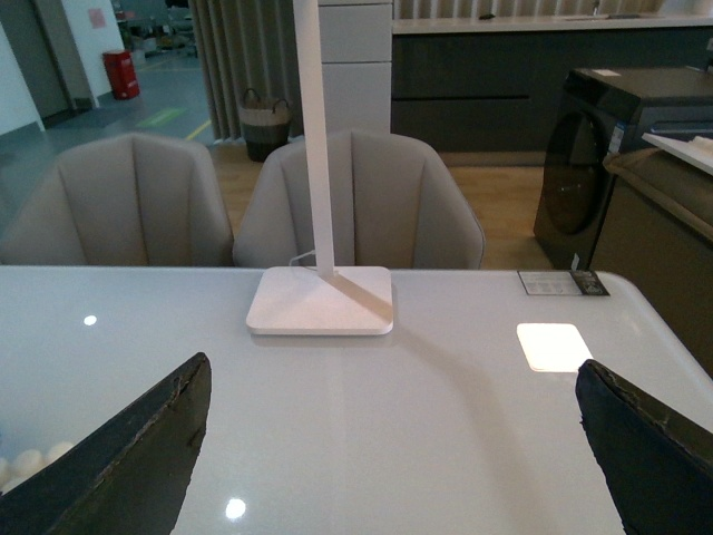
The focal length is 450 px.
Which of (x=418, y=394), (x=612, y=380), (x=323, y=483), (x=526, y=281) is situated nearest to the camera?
(x=612, y=380)

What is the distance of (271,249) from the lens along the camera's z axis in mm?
910

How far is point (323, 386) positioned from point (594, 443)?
51.7 centimetres

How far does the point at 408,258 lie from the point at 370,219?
0.12 meters

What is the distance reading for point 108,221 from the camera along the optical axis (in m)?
0.99

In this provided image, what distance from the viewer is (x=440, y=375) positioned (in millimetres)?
601

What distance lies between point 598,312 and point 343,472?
0.48 metres

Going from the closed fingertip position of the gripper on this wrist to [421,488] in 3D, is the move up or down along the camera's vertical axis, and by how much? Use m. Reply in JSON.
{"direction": "down", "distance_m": 0.205}

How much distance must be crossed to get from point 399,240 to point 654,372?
1.797 feet

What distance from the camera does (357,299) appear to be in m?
0.72

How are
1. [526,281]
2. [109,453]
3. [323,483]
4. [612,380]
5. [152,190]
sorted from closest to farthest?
[109,453]
[612,380]
[323,483]
[526,281]
[152,190]

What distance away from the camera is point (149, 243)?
39.49 inches

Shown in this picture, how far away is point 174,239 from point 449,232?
1.973ft

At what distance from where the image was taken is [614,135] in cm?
162.2

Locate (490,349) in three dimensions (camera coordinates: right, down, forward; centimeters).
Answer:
(19.4, 11.1, 64.1)

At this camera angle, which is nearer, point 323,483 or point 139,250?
point 323,483

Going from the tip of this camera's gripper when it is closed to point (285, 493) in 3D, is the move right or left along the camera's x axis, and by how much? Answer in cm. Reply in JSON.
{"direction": "left", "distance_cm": 8.2}

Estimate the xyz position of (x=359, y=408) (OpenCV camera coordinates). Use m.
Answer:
(0.003, 0.170, 0.556)

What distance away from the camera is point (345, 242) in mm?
1031

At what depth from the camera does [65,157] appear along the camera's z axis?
3.179ft

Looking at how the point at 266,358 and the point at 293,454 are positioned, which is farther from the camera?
the point at 266,358

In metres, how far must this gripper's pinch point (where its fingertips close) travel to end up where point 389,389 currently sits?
0.50

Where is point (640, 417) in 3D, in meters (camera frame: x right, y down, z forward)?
(0.051, 0.026, 0.079)

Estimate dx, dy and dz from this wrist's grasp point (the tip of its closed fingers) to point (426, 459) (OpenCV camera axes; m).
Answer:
(0.070, 0.187, 0.394)

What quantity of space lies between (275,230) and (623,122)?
1367 mm

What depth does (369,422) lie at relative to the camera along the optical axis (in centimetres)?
53.8

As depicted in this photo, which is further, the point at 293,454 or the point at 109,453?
the point at 293,454
